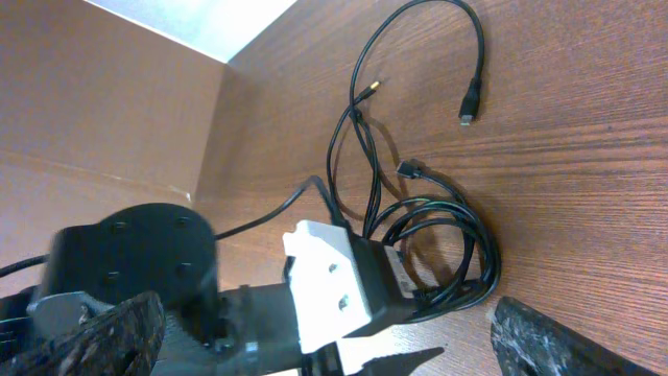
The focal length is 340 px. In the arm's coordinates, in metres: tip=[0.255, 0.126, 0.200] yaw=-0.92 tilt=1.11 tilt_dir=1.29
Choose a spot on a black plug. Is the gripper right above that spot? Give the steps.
Black plug: pixel (472, 98)
Spot straight below the gripper: (580, 318)
Gap right in the image ≈ -0.041 m
Gap up in the image ≈ 0.191 m
Image right, in the arm's axes = (cos(yaw), sin(yaw)) = (cos(-0.92), sin(-0.92)) = (0.606, -0.796)
Image up, in the arm's axes = (-sin(yaw), cos(yaw)) = (0.796, 0.606)
Move = gap right × image right + gap up × image up = -0.041 × (0.606, -0.796) + 0.191 × (0.796, 0.606) = (0.127, 0.148) m
New position = tip + move = (0.255, 0.126) + (0.127, 0.148) = (0.382, 0.274) m
Distance to move = √(0.127² + 0.148²) = 0.195 m
Lined up (within 0.02 m)? 0.195 ≥ 0.02, so no
